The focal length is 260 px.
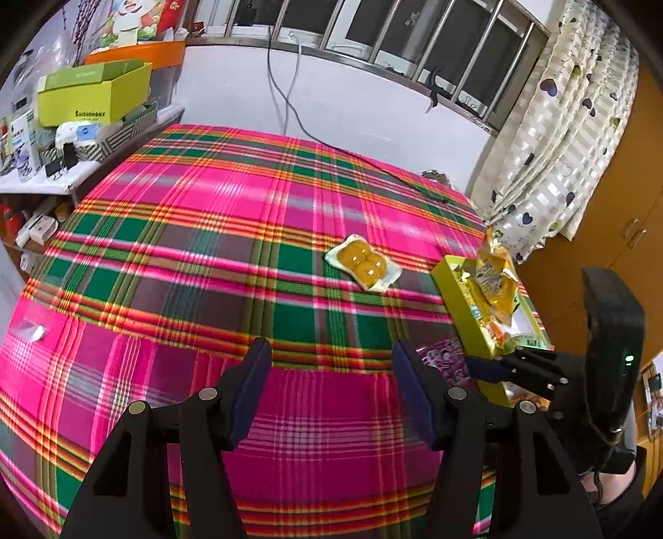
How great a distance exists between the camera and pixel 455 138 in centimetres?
66.8

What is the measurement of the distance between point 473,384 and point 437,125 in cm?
74.8

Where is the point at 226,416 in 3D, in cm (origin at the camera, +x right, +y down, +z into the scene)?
(-3.3, 4.4, 6.8)

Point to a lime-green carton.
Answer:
[91,98]

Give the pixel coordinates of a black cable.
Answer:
[331, 145]

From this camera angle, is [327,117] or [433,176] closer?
[327,117]

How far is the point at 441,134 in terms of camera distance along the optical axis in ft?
2.176

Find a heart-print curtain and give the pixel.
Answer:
[559, 124]

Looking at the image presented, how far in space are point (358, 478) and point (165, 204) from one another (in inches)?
13.57

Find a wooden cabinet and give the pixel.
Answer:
(620, 231)

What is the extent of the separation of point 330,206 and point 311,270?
0.129 m

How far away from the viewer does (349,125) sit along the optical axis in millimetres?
657

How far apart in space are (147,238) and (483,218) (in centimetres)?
95.2

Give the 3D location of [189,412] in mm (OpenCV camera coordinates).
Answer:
(-44, 42, 63)

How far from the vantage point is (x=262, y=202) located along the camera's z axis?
0.310m

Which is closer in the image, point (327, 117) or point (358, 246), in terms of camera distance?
point (358, 246)

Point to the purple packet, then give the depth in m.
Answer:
(442, 361), 0.172 m

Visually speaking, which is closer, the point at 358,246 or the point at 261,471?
the point at 261,471

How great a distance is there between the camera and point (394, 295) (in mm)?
274

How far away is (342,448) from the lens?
0.158 meters

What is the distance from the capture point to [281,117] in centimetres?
63.2

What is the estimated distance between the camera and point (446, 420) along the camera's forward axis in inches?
2.62
